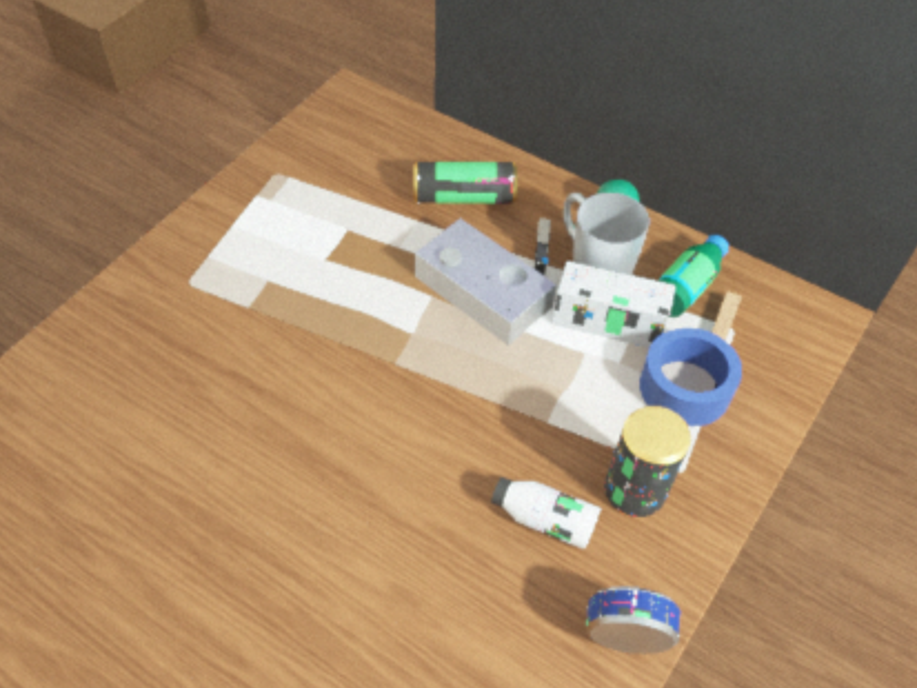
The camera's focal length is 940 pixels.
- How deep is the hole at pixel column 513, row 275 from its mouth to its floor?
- 14 mm
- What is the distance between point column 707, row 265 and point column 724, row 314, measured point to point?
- 62 mm
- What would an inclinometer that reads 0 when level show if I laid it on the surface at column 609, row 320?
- 90 degrees
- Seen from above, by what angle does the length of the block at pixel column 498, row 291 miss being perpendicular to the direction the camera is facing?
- 43 degrees
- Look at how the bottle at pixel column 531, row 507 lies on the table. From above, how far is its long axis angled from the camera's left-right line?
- 24 degrees
